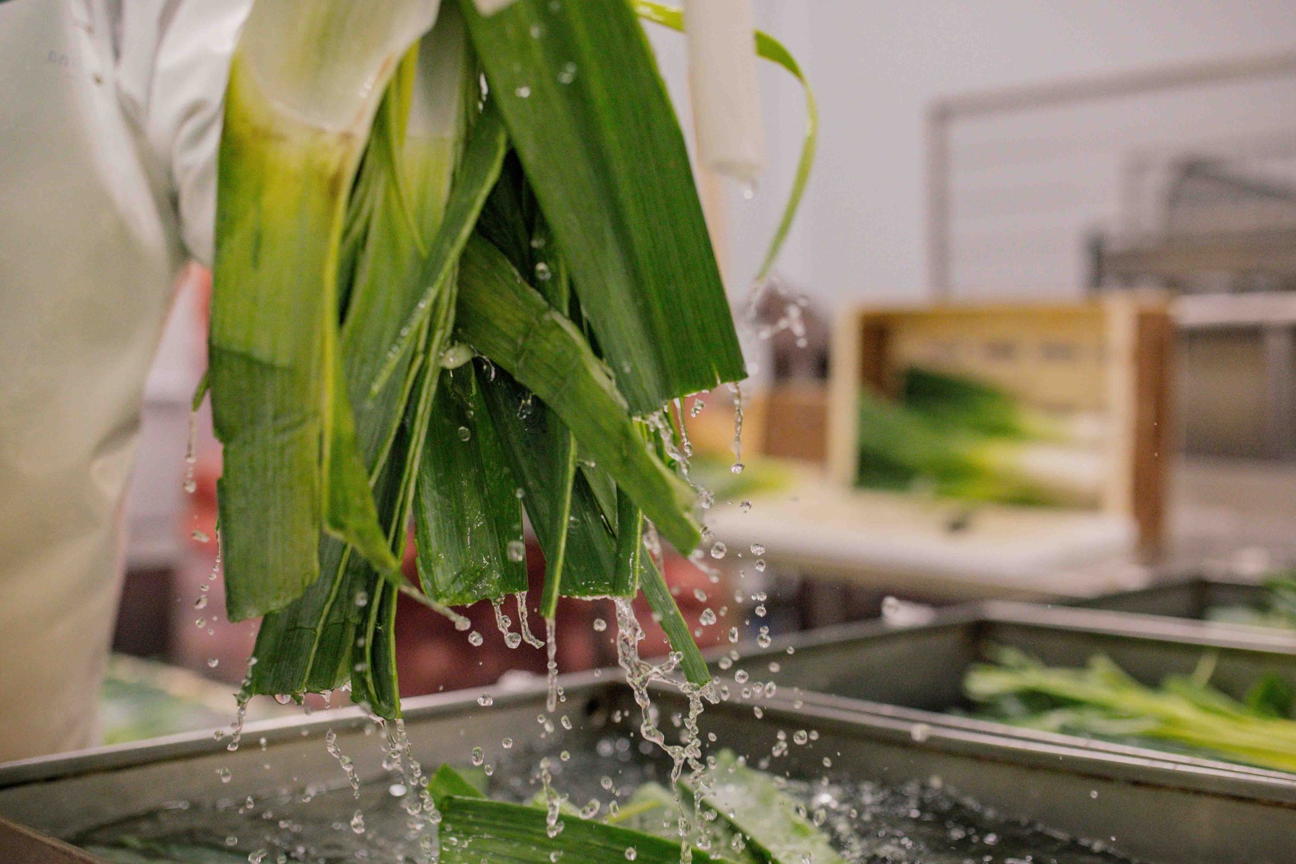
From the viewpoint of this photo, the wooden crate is 225 cm away.
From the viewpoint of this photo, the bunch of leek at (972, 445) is 221 cm away.
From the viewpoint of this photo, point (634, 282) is 83 cm away.
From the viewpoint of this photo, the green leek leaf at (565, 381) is 83 cm away.
